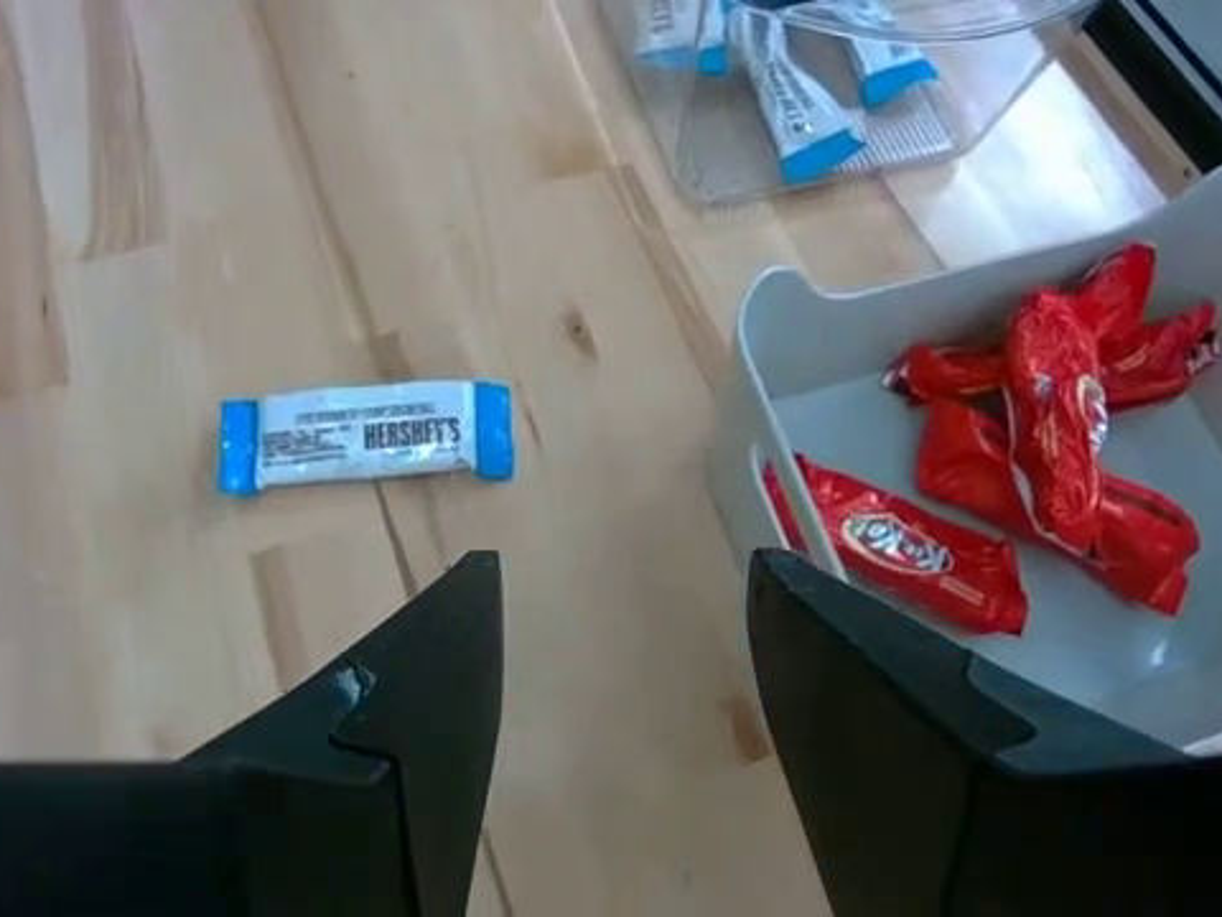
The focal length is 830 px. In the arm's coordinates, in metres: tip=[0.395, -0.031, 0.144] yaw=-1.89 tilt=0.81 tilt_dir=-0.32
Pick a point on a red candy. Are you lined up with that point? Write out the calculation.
Red candy: at (925, 559)
Where the gripper would land if lowered straight down: (602, 738)
Error right in the picture: about 0.097 m
Error up in the picture: about 0.050 m
Picture right, in the arm's axes = (cos(yaw), sin(yaw)) = (cos(-1.89), sin(-1.89)) = (-0.314, -0.949)
Picture up, in the arm's axes = (-sin(yaw), cos(yaw)) = (0.949, -0.314)
Move = error right * picture right + error up * picture up = 0.097 * (-0.314, -0.949) + 0.050 * (0.949, -0.314) = (0.017, -0.108) m
Target = tip + move = (0.395, -0.031) + (0.017, -0.108) = (0.412, -0.139) m
Length of the move = sqrt(0.017^2 + (-0.108)^2) = 0.109 m
Lined up (within 0.02 m)? 0.109 >= 0.02, so no
